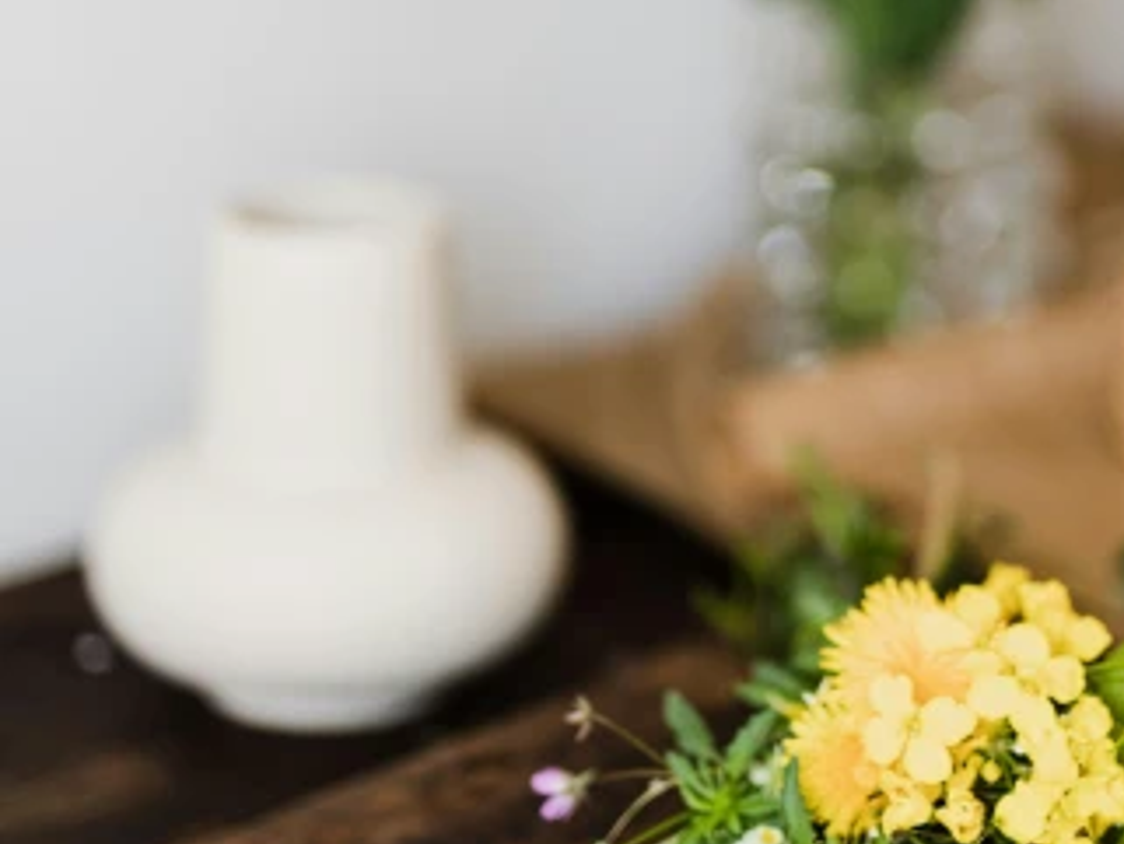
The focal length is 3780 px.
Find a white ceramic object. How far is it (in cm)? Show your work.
Position in the image: (327, 485)
Opposite edges: (306, 730), (355, 183)
Size in pixels = sqrt((355 - 306)^2 + (730 - 183)^2) = 549 px
Real size ≈ 13.1 cm
Distance = focal length * real size / size in pixels = 3780 * 13.1 / 549 = 90.2 cm
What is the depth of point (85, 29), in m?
1.024
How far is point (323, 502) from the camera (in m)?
0.903
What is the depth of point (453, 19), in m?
1.123
